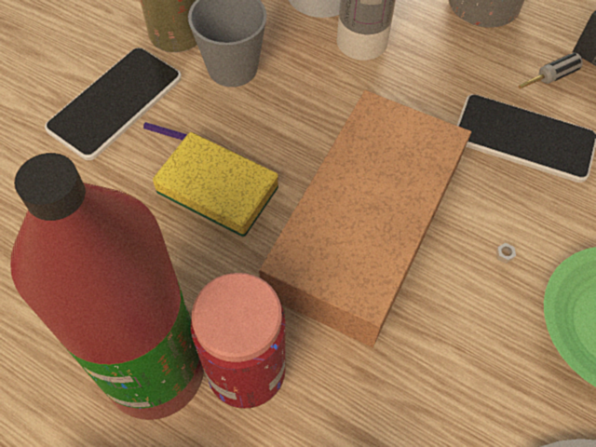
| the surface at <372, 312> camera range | 57.4 centimetres |
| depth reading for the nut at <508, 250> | 66.1 centimetres |
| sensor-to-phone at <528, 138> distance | 72.1 centimetres |
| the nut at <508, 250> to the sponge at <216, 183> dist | 29.2 centimetres |
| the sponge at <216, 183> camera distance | 66.7 centimetres |
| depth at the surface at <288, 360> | 60.8 centimetres |
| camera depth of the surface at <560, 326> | 61.3 centimetres |
